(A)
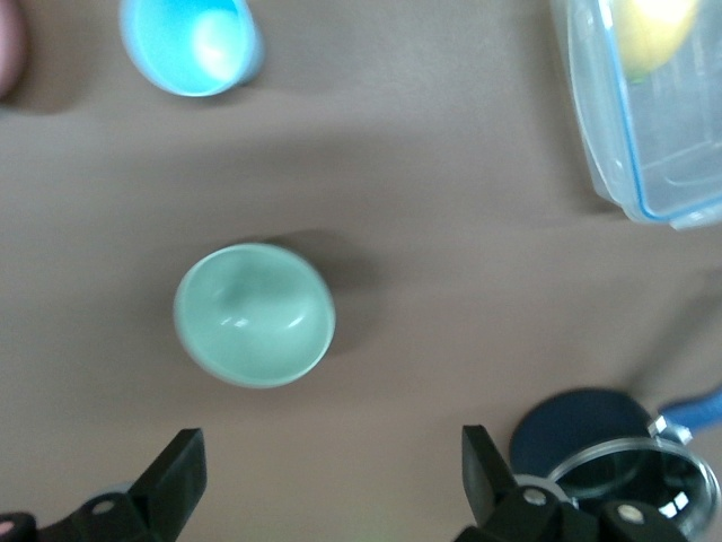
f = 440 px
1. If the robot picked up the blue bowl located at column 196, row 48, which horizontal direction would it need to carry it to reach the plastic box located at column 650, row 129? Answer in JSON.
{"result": "right"}
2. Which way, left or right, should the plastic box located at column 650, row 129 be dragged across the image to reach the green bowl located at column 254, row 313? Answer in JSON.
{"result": "left"}
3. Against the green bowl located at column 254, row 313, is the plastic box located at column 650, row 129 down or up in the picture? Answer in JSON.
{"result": "up"}
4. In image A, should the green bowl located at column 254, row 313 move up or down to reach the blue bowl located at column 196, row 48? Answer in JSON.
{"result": "up"}
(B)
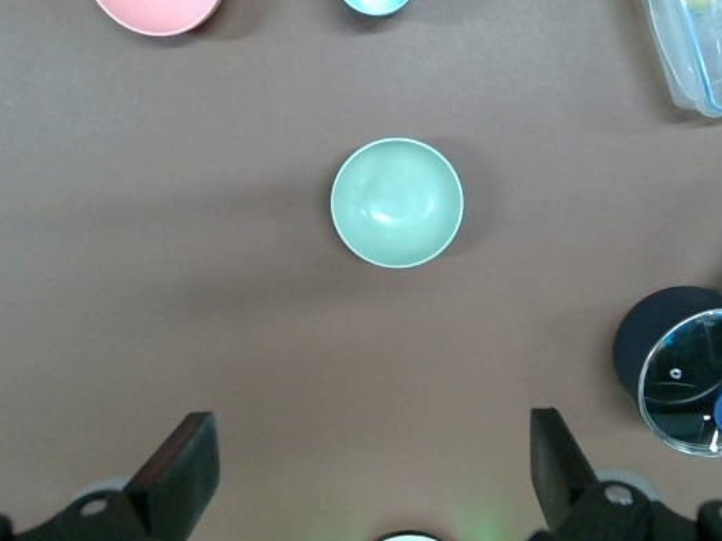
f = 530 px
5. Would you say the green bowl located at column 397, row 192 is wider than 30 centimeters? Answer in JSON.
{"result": false}
